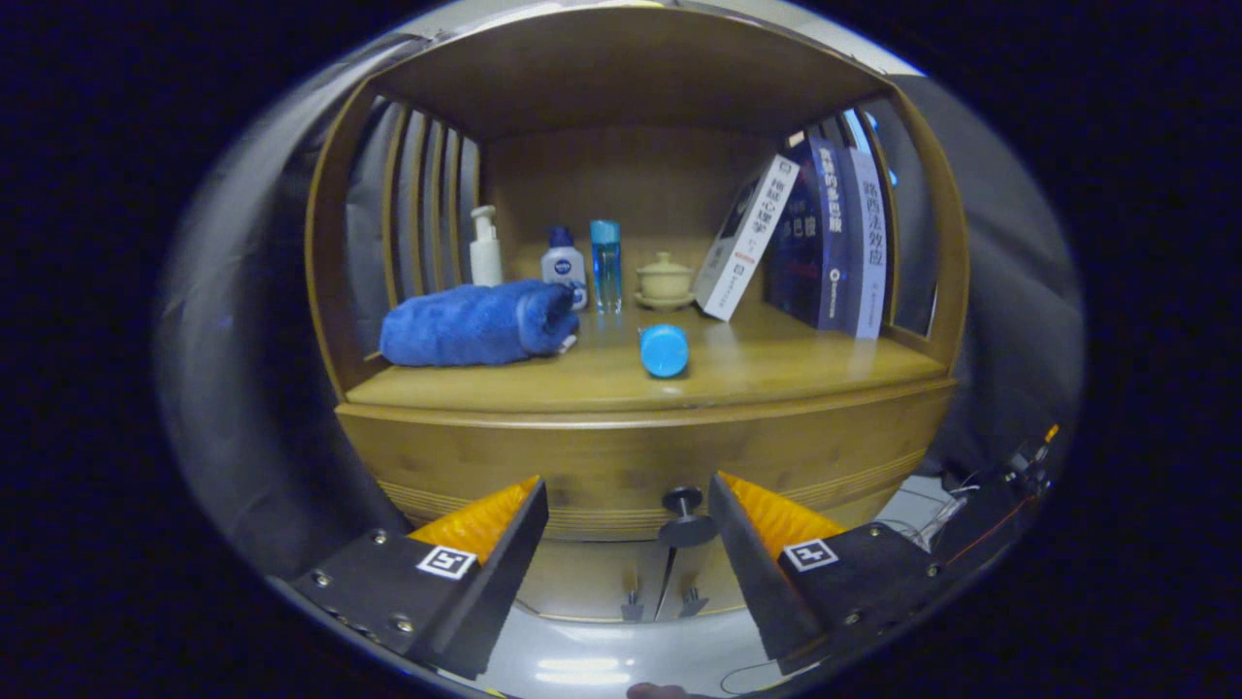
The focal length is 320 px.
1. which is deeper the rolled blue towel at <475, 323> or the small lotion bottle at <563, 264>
the small lotion bottle
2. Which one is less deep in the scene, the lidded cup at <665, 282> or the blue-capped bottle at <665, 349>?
the blue-capped bottle
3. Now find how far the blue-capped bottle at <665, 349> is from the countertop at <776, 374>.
3.3 inches
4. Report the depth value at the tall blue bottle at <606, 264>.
15.7 inches
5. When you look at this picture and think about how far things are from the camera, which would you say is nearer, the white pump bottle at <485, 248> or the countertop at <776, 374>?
the countertop
